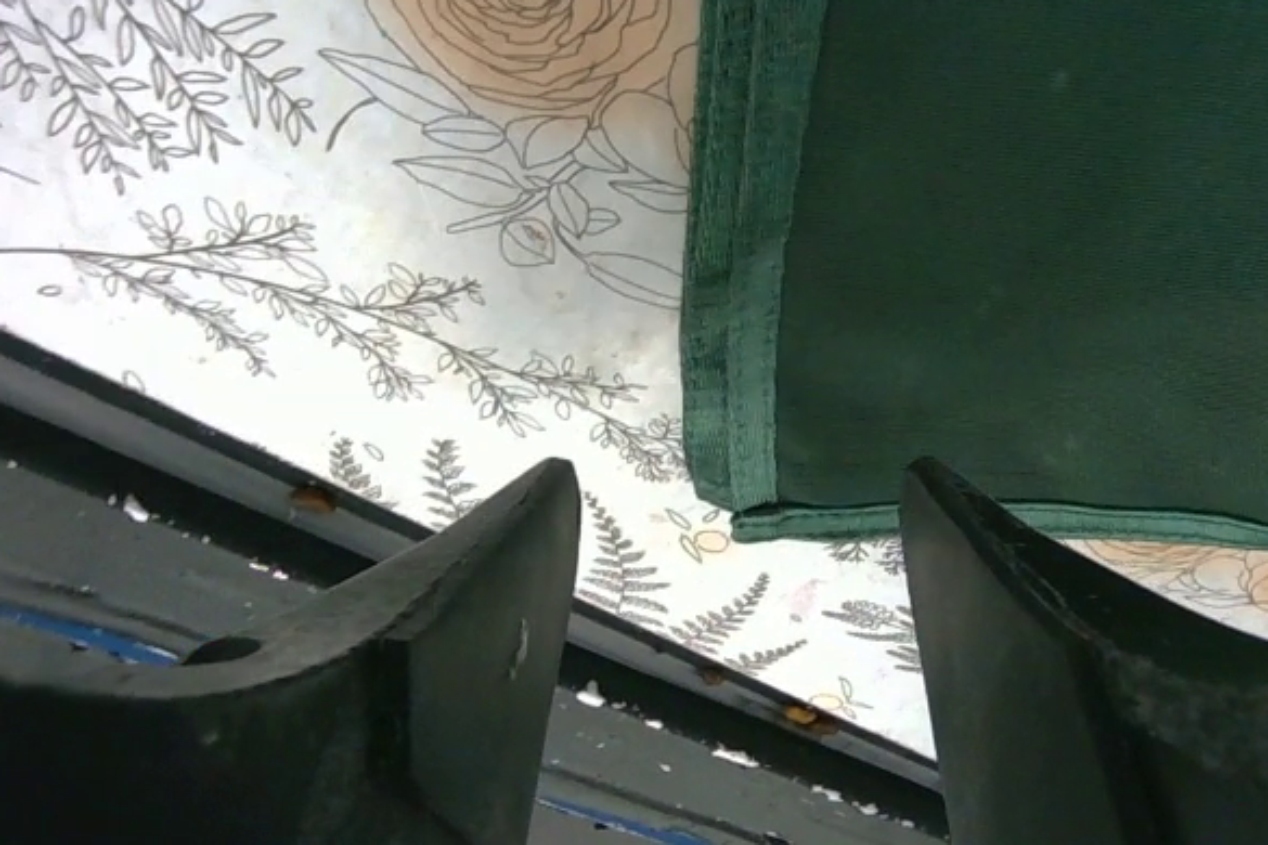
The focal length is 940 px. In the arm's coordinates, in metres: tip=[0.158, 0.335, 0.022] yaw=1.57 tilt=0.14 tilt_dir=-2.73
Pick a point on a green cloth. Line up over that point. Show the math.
Green cloth: at (1171, 204)
Where the gripper would land: (744, 409)
Offset right in the image: about 0.060 m
Offset up in the image: about 0.042 m
Image right, in the arm's axes = (cos(yaw), sin(yaw)) = (cos(1.57), sin(1.57)) = (0.001, 1.000)
Image up, in the arm's axes = (-sin(yaw), cos(yaw)) = (-1.000, 0.001)
Move = offset right * image right + offset up * image up = 0.060 * (0.001, 1.000) + 0.042 * (-1.000, 0.001) = (-0.042, 0.060) m
New position = tip + move = (0.158, 0.335) + (-0.042, 0.060) = (0.116, 0.395) m
Distance to move = sqrt((-0.042)^2 + 0.060^2) = 0.073 m
Lined up before the move (within 0.02 m)? 0.073 >= 0.02, so no
